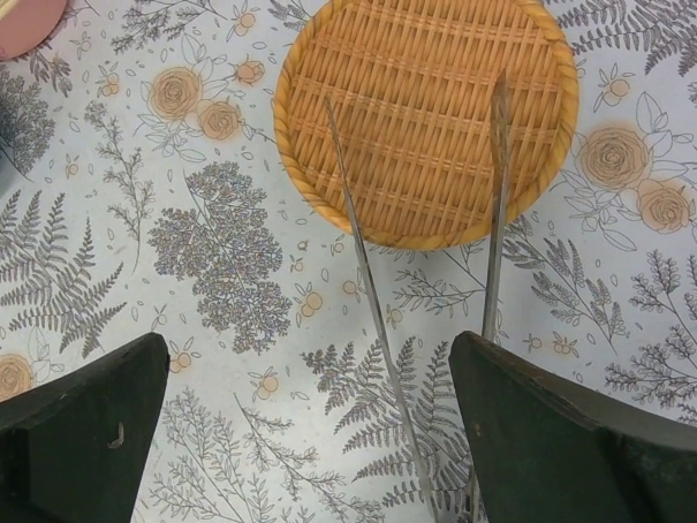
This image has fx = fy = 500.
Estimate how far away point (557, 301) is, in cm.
29.5
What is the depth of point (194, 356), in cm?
33.2
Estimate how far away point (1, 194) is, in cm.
37.0
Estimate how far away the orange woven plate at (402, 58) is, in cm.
29.1
